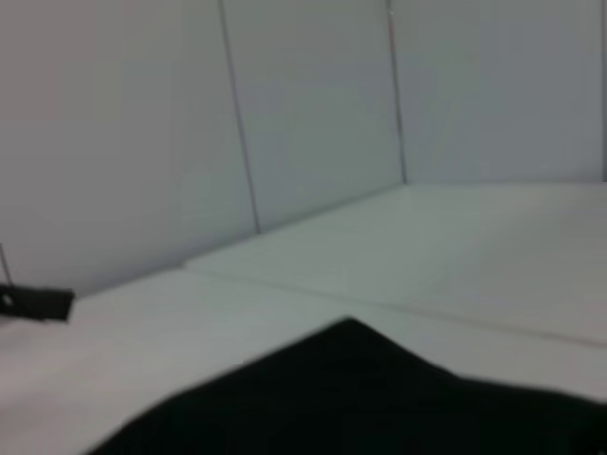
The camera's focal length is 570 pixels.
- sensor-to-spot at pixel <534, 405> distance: 0.344 m.
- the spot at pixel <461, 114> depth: 1.103 m.
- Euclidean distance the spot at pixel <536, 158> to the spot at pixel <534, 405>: 0.781 m.
